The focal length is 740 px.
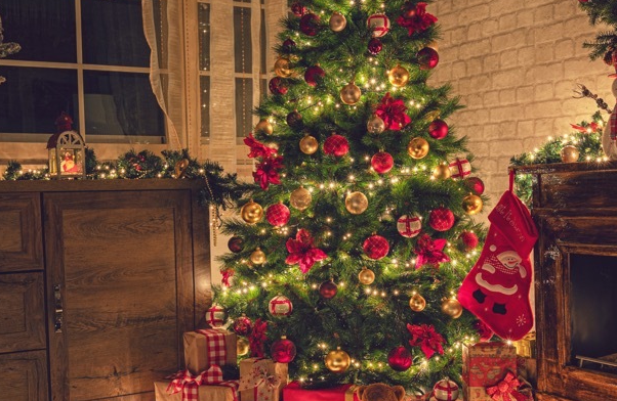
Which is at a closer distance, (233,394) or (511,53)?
(233,394)

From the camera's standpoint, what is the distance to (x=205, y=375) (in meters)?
2.94

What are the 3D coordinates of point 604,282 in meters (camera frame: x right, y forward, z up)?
(1.10, 2.77, -0.31)

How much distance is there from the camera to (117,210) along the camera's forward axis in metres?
3.11

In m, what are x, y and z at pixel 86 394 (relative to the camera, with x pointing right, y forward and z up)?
(-0.92, 3.01, -0.81)

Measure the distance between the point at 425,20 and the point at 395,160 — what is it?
57cm

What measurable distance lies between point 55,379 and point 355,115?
63.5 inches

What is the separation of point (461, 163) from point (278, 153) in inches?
29.0

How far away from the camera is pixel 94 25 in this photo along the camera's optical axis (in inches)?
149

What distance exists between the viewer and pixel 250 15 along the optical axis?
408 centimetres

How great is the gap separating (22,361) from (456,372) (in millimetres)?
1763

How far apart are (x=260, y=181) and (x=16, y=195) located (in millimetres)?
970

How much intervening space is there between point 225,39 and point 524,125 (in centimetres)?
156

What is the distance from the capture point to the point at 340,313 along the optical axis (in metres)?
2.96

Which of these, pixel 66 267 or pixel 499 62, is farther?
pixel 499 62

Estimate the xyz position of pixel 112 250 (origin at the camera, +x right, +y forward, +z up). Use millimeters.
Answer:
(-825, 3089, -211)

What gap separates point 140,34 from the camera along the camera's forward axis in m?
3.89

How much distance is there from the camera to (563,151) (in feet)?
9.05

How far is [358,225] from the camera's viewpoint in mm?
2945

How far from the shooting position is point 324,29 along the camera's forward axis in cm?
299
